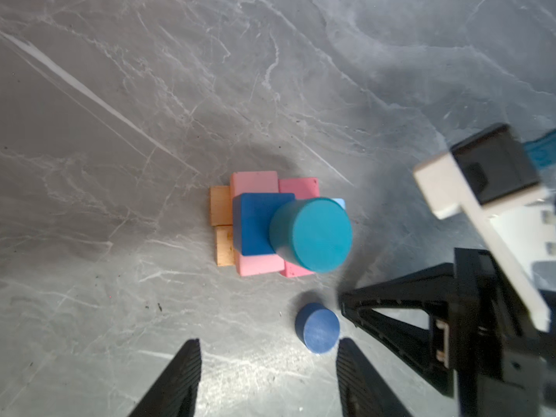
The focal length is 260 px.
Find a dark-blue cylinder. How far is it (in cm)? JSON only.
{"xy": [318, 328], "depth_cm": 18.9}
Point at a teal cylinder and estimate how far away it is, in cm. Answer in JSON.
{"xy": [311, 235], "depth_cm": 10.8}
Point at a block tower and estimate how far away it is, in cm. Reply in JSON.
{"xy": [253, 181], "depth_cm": 16.4}
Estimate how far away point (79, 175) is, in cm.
16.2
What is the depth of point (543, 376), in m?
0.11
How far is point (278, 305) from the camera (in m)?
0.20
